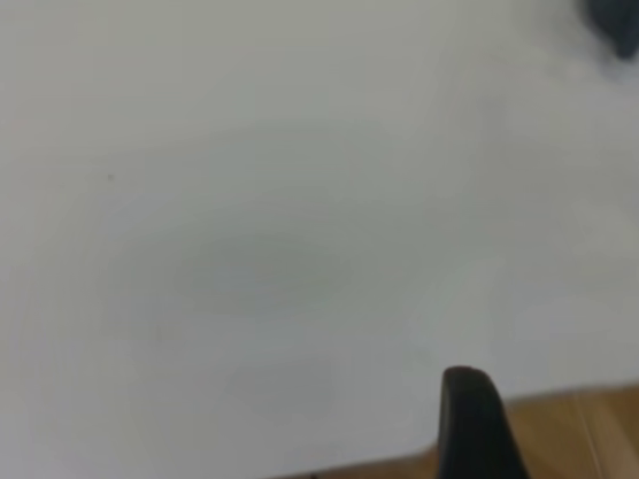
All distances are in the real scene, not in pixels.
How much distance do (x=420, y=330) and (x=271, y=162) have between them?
172 mm

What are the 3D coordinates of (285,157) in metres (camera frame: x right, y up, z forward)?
(-0.026, 0.063, 0.544)

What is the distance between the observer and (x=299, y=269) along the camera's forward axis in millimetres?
506

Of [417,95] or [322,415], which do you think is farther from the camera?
[417,95]

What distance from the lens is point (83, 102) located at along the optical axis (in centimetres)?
56.6

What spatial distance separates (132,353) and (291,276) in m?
0.120

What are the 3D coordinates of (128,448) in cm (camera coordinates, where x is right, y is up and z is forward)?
(-12.3, -13.5, 45.7)

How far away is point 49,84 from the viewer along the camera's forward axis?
22.60 inches

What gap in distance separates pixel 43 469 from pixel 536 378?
32.6 centimetres

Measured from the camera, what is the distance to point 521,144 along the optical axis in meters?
0.545

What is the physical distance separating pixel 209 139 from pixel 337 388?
219 mm

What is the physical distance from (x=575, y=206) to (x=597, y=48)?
148mm

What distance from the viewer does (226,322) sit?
49.1 cm

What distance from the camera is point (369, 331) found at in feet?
1.596

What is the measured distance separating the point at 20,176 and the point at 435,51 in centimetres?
34.0

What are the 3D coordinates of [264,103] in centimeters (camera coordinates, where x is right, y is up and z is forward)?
(-4.3, 10.8, 56.4)

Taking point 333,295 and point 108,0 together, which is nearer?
point 333,295

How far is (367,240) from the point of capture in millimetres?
515

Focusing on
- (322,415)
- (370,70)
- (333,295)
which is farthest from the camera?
(370,70)

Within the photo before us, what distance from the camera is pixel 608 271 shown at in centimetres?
50.2

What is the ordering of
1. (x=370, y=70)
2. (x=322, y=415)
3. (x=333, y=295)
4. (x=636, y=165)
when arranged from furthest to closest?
(x=370, y=70)
(x=636, y=165)
(x=333, y=295)
(x=322, y=415)

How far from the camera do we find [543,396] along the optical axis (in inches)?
18.37

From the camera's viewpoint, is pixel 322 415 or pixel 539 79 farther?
pixel 539 79
